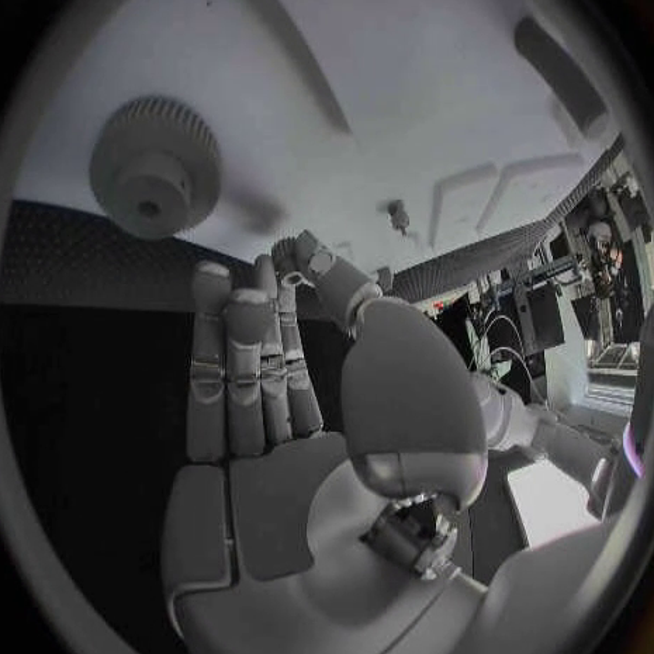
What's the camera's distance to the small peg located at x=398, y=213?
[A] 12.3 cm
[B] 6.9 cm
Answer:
[A] 12.3 cm
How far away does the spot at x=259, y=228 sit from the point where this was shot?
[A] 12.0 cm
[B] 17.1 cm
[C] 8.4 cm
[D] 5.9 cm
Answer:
[A] 12.0 cm
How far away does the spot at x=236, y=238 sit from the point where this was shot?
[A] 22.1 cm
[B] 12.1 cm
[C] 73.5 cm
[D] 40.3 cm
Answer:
[B] 12.1 cm
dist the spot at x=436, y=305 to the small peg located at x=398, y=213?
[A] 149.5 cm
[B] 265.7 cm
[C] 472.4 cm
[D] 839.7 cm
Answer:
[A] 149.5 cm
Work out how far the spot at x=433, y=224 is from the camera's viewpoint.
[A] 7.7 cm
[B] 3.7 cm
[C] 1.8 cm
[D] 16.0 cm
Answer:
[D] 16.0 cm
